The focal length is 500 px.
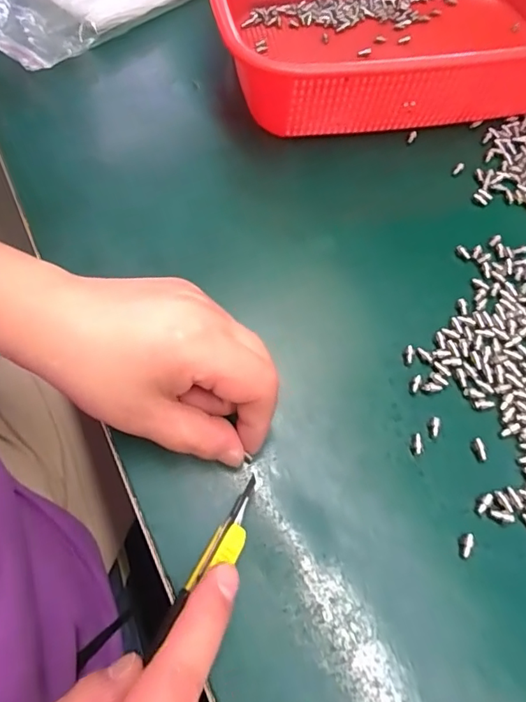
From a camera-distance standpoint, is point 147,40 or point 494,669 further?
point 147,40

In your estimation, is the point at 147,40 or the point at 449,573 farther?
the point at 147,40

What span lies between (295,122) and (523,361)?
0.202 meters

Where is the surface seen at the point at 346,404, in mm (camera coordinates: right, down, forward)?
(42, 24, 276)

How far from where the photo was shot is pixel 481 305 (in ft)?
0.969

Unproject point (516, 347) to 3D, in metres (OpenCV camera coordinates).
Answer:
(0.134, -0.007, 0.286)

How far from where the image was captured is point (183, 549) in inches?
9.64

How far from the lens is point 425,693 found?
0.755 ft

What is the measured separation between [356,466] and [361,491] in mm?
12

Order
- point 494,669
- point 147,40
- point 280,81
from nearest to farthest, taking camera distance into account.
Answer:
1. point 494,669
2. point 280,81
3. point 147,40

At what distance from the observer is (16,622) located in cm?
24.6

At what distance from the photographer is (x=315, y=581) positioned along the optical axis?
0.241 metres

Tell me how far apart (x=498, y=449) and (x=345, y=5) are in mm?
373

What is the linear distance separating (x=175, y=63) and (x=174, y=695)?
444 millimetres

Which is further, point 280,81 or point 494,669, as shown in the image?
point 280,81

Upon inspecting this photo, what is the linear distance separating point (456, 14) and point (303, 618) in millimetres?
464

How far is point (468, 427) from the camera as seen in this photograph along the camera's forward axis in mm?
271

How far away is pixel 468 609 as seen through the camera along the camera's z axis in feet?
0.792

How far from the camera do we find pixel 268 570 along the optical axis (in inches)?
9.50

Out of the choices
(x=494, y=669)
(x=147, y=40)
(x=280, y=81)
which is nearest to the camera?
(x=494, y=669)

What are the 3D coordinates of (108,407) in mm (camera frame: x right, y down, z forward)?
(-69, 21, 223)

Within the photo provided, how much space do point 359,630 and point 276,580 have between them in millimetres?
38

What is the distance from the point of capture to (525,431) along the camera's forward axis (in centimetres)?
26.8
